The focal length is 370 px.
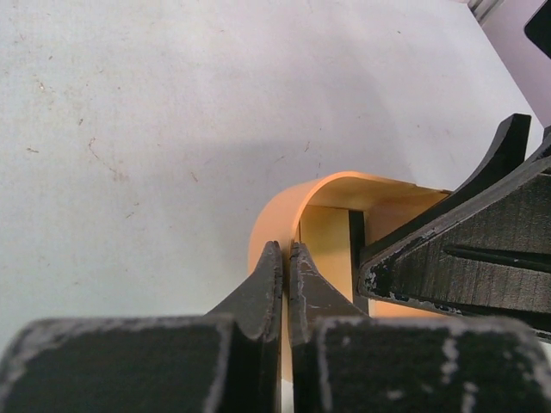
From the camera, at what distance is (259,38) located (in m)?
0.367

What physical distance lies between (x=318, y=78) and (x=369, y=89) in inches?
2.29

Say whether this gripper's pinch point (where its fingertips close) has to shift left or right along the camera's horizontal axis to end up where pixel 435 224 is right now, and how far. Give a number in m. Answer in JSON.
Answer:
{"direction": "right", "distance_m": 0.054}

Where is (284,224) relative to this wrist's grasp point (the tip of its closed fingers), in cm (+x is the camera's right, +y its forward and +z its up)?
(-0.2, 0.1, 1.1)

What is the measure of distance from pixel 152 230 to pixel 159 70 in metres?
0.144

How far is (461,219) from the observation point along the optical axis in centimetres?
13.2

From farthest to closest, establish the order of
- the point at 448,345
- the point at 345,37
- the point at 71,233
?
the point at 345,37, the point at 71,233, the point at 448,345

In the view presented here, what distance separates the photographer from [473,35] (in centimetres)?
50.6

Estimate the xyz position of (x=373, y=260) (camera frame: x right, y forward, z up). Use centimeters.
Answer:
(3.8, 14.1, -2.1)

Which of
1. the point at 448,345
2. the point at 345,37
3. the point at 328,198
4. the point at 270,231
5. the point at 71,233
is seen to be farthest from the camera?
the point at 345,37

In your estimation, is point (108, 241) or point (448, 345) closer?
point (448, 345)

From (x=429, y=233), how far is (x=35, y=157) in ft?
0.814

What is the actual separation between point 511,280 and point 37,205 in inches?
10.19

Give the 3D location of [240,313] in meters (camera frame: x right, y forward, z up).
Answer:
(-0.007, 0.081, -0.023)

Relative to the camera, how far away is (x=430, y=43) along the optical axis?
461 millimetres

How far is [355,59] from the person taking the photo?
399mm

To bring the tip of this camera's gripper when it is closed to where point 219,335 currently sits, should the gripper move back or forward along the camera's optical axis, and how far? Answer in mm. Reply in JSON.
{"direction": "back", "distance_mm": 116}

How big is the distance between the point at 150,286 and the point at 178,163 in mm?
94

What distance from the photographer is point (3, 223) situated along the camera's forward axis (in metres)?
0.227

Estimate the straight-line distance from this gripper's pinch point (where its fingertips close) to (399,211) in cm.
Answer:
9.1

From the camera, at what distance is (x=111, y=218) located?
246 millimetres

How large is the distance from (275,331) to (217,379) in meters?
0.034

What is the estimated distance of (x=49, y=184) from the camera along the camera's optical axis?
0.245m

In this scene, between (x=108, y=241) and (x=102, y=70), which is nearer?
(x=108, y=241)

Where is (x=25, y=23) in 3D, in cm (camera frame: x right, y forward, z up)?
(-19.4, 29.5, 14.2)

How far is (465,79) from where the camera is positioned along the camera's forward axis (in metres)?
0.448

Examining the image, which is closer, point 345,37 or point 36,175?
point 36,175
